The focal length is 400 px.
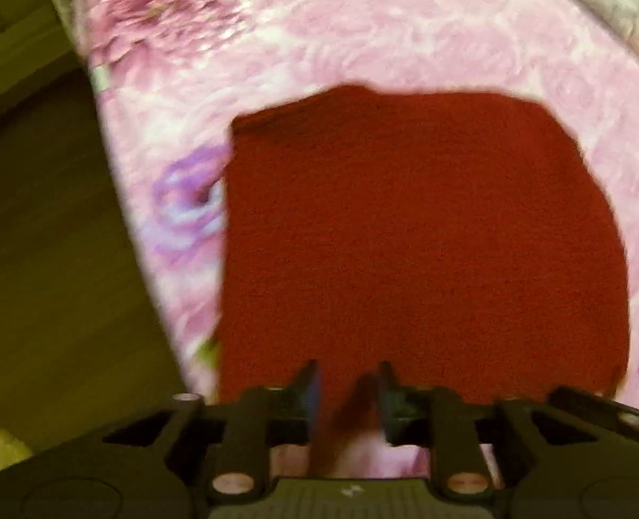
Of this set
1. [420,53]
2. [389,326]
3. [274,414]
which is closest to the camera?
[274,414]

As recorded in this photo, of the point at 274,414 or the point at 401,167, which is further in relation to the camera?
the point at 401,167

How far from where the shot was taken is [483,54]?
39.0 cm

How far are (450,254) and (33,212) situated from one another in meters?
1.111

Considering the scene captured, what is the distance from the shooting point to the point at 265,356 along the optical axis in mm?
183

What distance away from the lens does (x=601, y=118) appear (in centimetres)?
36.8

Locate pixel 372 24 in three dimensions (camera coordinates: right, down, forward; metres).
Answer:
(0.055, -0.268, 0.395)

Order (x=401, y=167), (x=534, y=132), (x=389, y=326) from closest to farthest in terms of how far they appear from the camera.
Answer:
(x=389, y=326), (x=401, y=167), (x=534, y=132)

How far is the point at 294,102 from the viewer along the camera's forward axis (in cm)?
23.7

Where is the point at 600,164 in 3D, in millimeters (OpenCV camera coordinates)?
(294, -104, 337)

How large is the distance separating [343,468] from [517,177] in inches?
8.34

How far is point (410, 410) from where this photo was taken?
98 millimetres

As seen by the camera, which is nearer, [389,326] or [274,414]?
[274,414]

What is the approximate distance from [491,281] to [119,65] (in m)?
0.414

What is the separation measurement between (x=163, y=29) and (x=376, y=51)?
245mm

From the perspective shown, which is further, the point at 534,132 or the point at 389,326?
the point at 534,132

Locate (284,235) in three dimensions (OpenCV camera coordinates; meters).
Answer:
(-0.018, -0.013, 0.209)

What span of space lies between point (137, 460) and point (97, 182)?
1.055 m

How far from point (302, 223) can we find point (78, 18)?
35.08 inches

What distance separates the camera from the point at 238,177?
0.236 metres

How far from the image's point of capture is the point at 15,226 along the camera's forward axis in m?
0.874

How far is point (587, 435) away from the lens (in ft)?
0.214

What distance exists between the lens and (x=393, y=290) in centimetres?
19.5
